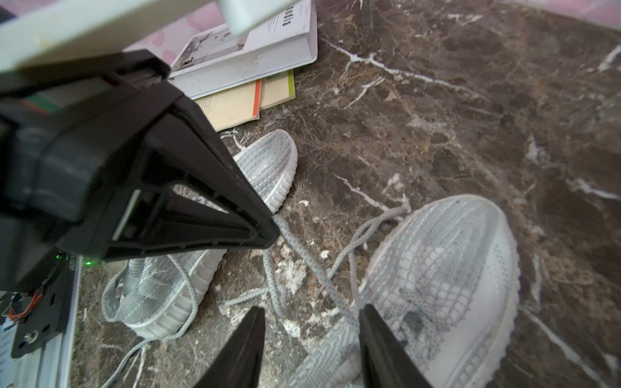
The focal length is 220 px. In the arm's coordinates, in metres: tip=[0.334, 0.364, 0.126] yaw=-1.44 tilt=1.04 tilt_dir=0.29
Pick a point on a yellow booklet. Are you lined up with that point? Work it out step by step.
Yellow booklet: pixel (234, 107)
Going straight down, the gripper lands at: (333, 326)
Error right in the picture ≈ -0.153 m
Error up in the picture ≈ 0.295 m
Picture right, in the arm's axes = (cos(yaw), sin(yaw)) = (cos(-1.44), sin(-1.44)) = (0.130, -0.991)
Picture up, in the arm's axes = (-sin(yaw), cos(yaw)) = (0.991, 0.130)
Move = error right · picture right + error up · picture up = -0.153 · (0.130, -0.991) + 0.295 · (0.991, 0.130) = (0.272, 0.190) m
New position = tip + move = (0.334, 0.364) + (0.272, 0.190) = (0.606, 0.554) m
Length of the move = √(0.272² + 0.190²) = 0.332 m
Lined up (within 0.02 m)? 0.332 ≥ 0.02, so no
